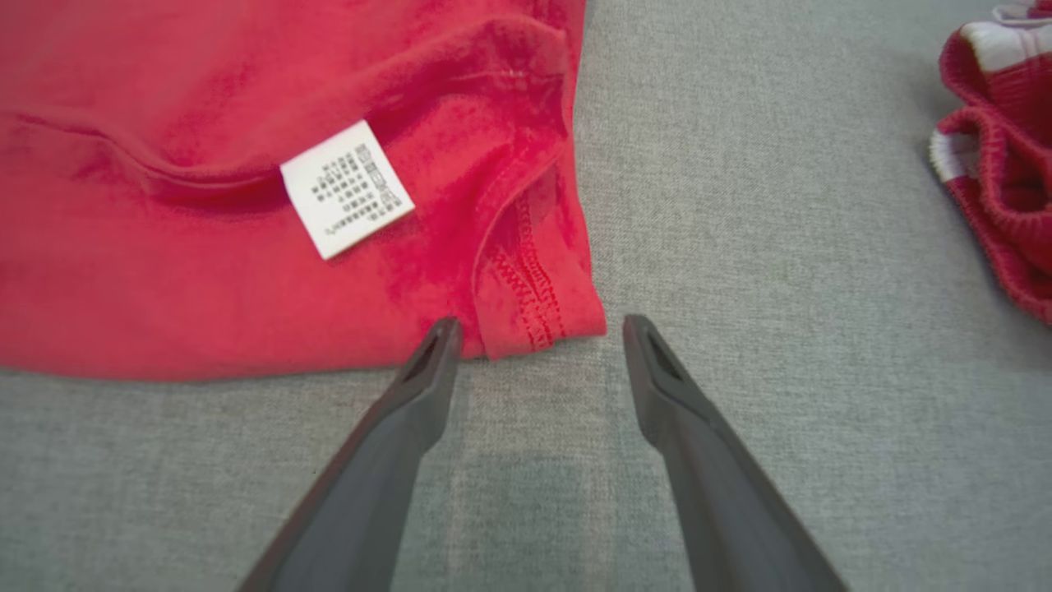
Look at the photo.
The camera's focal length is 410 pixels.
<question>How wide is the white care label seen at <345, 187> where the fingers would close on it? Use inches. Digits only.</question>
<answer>1.0</answer>
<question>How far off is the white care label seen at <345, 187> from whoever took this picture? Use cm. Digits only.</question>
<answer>10.2</answer>
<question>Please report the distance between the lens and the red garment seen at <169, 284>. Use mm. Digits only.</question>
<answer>110</answer>
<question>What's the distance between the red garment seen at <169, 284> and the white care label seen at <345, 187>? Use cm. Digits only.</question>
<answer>6.0</answer>
